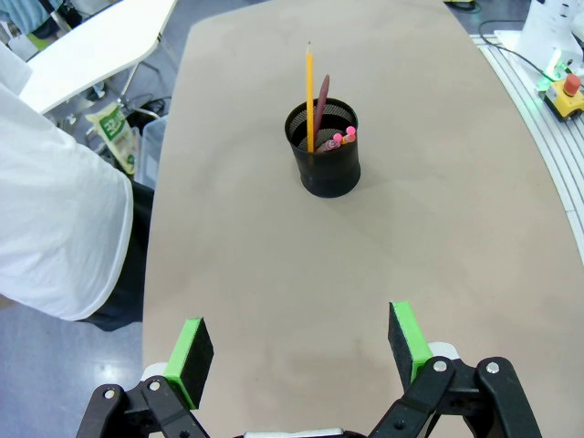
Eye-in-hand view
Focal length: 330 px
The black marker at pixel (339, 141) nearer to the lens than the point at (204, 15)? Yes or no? yes
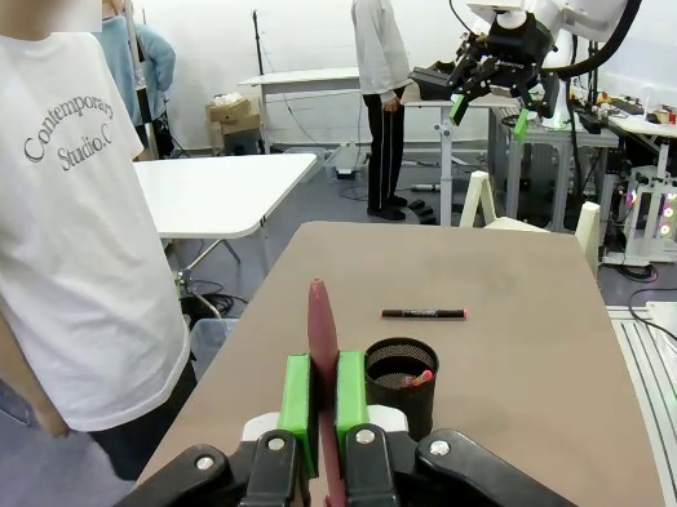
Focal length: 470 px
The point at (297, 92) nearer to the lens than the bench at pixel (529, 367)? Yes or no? no
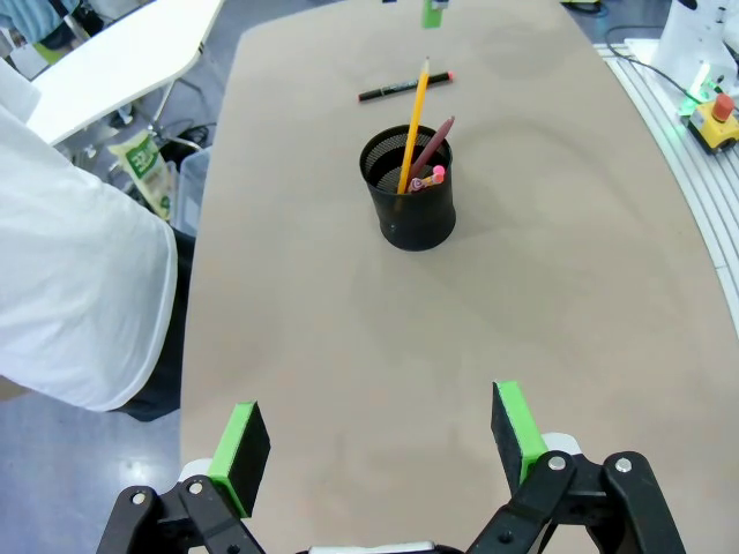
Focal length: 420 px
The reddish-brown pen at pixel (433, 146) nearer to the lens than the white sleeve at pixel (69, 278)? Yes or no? yes
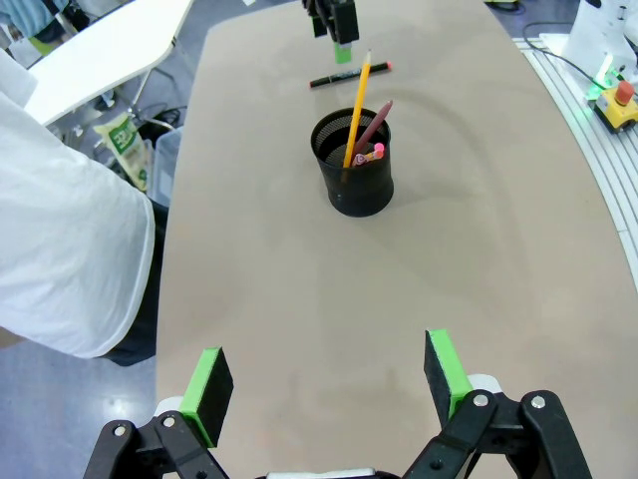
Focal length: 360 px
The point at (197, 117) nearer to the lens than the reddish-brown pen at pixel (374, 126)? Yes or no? no
